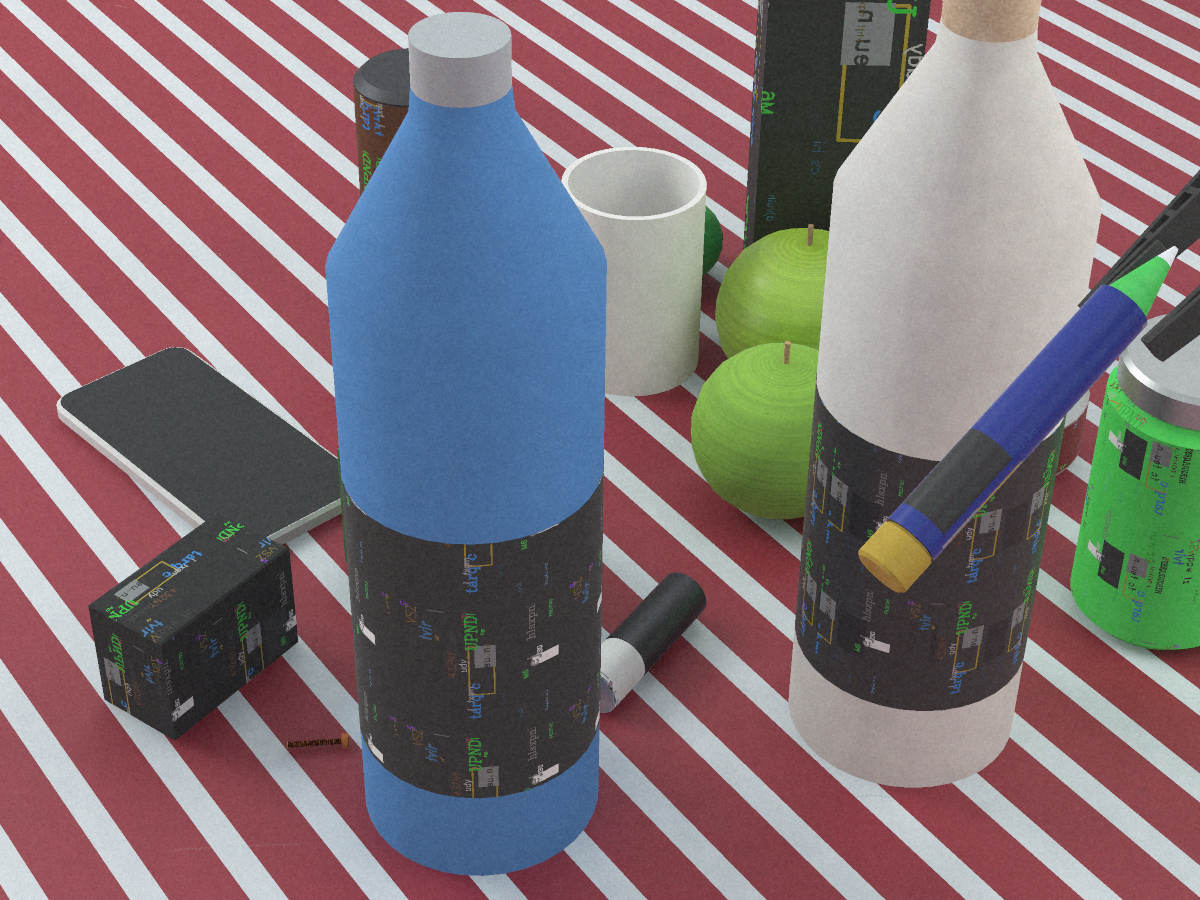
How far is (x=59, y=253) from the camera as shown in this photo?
3.668 feet

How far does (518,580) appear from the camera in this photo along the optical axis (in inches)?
27.72

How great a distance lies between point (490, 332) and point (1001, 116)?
17.4 centimetres

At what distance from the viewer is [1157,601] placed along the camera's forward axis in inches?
33.99

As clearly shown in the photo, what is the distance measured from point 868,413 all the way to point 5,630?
0.38 meters

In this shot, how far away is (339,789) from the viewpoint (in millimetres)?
818

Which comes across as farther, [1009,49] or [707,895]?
[707,895]

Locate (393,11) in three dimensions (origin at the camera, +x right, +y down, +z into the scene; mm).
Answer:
(-128, -272, 1348)

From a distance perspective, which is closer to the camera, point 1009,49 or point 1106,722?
point 1009,49

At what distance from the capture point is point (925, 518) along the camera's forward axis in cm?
58.5

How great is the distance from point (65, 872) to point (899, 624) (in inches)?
12.33

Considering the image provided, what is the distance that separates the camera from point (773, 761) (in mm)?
832

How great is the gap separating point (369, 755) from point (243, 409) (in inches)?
10.40

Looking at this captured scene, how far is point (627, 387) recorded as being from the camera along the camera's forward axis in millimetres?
1020

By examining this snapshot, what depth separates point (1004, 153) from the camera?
67.7 centimetres

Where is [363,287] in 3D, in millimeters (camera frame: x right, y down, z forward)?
(-71, -49, 653)

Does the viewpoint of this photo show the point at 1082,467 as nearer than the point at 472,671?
No
